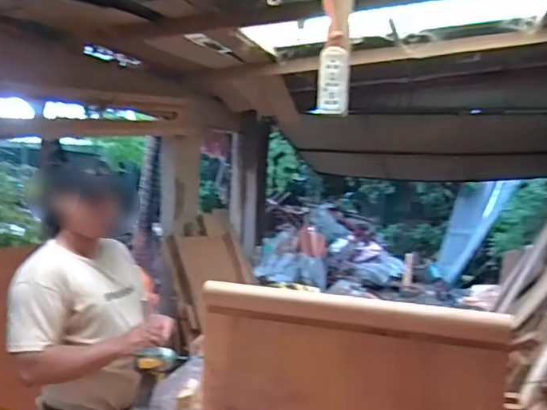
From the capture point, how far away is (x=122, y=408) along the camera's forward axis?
1491 mm

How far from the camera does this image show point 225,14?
2616 millimetres

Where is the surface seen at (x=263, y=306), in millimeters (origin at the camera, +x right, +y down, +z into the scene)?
(-14, 138, 734)

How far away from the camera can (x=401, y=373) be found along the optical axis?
0.686 meters

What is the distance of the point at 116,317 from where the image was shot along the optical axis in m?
1.499

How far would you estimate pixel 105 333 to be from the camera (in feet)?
4.808

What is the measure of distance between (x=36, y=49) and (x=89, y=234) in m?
1.238

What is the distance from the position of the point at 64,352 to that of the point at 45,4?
1.536 m

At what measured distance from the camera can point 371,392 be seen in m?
0.698

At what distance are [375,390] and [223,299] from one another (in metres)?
0.227

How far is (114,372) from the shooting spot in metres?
1.487

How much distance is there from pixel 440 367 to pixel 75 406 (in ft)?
4.042

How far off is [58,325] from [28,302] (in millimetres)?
98

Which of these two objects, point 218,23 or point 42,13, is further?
point 218,23

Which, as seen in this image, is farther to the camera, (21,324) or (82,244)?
(82,244)

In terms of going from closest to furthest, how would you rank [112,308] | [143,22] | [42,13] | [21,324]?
[21,324] < [112,308] < [42,13] < [143,22]

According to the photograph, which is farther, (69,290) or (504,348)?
(69,290)

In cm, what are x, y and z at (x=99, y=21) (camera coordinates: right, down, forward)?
(-80.0, -84.1, 246.6)

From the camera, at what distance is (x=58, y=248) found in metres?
1.524

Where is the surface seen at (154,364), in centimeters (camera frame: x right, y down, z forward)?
(-30.9, 41.4, 140.1)

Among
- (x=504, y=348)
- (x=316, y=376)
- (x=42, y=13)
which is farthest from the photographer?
(x=42, y=13)

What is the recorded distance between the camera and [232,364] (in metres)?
0.726

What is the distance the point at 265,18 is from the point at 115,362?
179.5 centimetres
